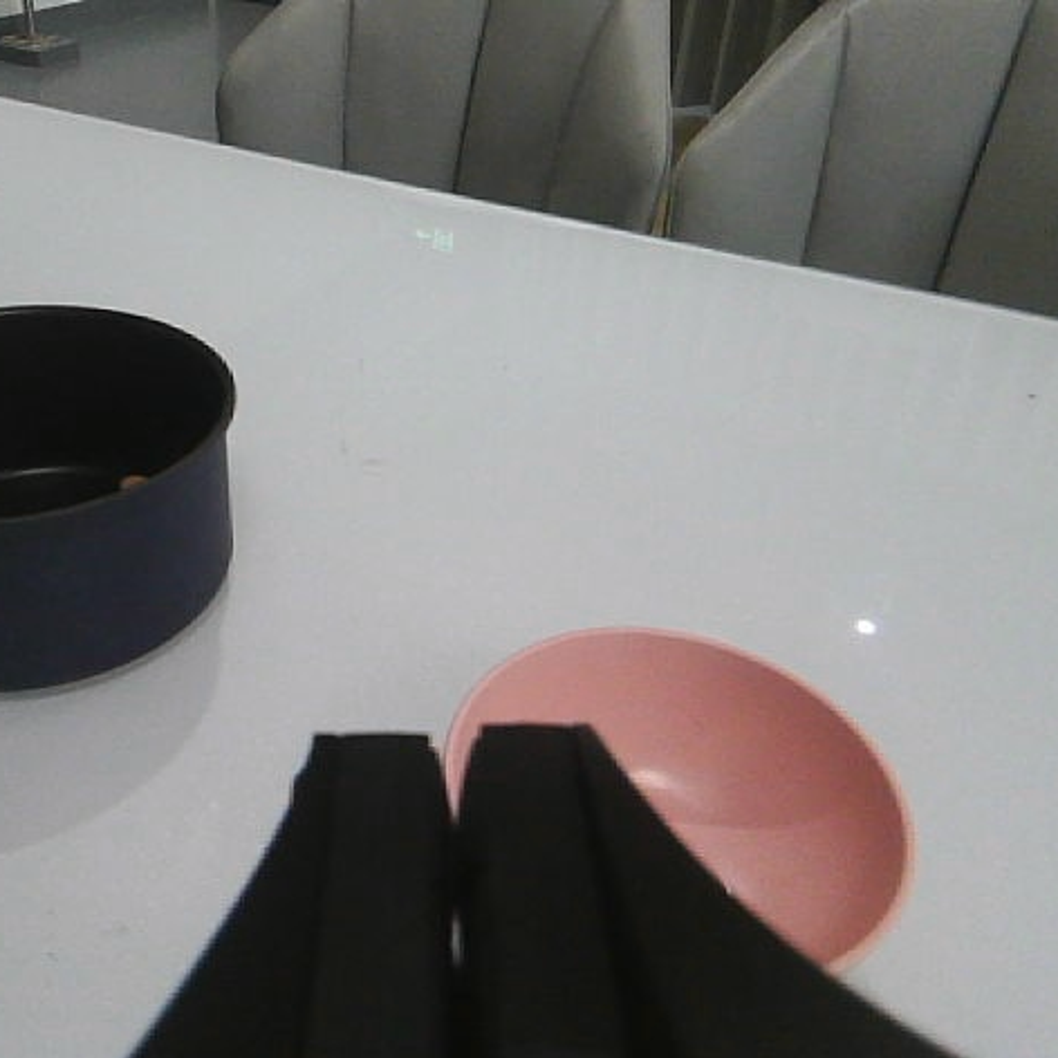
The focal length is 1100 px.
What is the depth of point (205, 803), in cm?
38.1
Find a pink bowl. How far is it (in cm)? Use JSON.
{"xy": [704, 785], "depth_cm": 37.6}
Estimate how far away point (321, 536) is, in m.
0.513
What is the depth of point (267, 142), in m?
1.172
